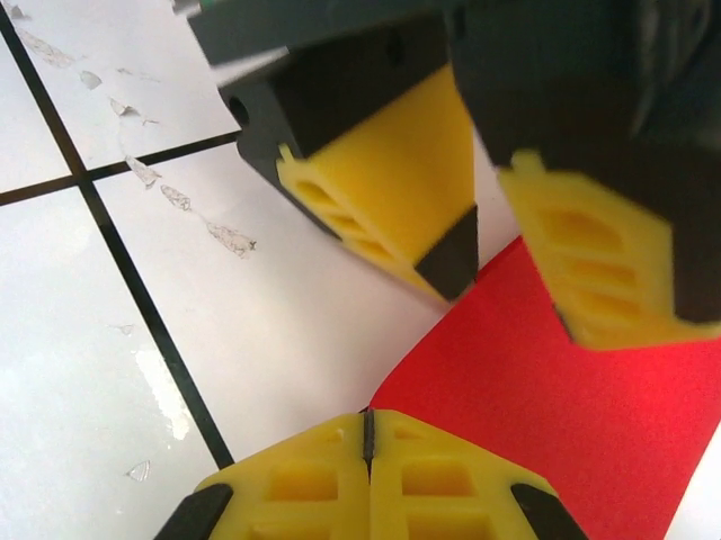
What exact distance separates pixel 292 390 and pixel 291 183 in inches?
2.24

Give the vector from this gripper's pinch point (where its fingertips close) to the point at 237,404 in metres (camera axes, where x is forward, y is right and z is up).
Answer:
(0.024, -0.034, 0.000)

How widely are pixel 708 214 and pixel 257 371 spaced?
105 mm

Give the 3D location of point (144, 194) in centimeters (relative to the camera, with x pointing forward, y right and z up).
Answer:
(13.2, -6.4, 2.4)

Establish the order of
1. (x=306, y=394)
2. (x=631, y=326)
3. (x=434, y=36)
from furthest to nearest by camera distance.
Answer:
1. (x=306, y=394)
2. (x=434, y=36)
3. (x=631, y=326)

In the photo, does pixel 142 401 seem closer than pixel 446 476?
No

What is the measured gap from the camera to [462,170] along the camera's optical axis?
0.378 feet

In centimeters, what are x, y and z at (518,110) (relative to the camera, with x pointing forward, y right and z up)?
(4.7, 1.7, 1.8)

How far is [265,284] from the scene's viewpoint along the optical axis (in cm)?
13.2

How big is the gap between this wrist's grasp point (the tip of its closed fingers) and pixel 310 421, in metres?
0.032

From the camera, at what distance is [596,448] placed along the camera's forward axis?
0.134 meters

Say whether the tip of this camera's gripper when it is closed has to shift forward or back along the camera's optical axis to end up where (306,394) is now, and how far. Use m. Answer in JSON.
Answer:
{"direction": "forward", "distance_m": 0.031}

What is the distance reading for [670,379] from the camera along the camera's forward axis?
0.149 meters

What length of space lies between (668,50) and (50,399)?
12.9 cm

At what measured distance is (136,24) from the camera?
15.6cm

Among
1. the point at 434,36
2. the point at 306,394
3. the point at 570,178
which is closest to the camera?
the point at 570,178

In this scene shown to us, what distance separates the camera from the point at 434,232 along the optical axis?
0.114 metres

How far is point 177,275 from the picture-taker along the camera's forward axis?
0.411 feet

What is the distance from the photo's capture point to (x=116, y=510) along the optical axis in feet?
0.327

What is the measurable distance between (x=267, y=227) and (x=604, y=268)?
99mm

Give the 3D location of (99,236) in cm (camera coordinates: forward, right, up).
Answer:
(12.3, -7.2, 1.1)

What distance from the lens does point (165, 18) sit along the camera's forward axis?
0.528 feet

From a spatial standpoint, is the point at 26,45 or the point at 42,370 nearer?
the point at 42,370

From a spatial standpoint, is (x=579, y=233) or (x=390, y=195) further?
(x=390, y=195)

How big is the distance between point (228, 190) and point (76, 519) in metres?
0.094

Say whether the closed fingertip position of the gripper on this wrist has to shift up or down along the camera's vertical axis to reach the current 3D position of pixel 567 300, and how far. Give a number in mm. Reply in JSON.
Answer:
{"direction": "up", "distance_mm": 30}
